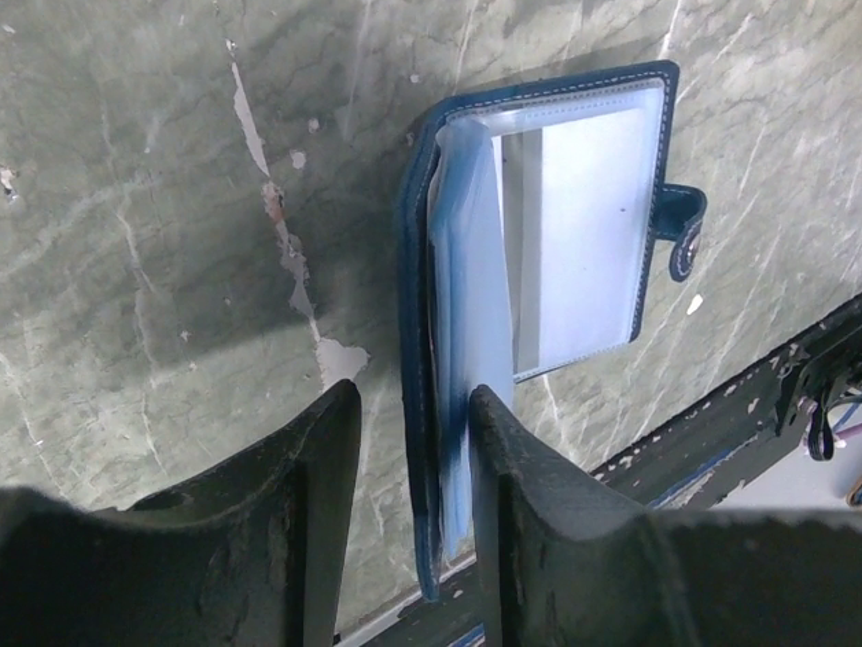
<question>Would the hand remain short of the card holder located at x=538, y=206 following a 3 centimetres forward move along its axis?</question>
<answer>yes</answer>
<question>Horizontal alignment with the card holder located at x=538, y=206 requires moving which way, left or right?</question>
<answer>Looks like right.</answer>
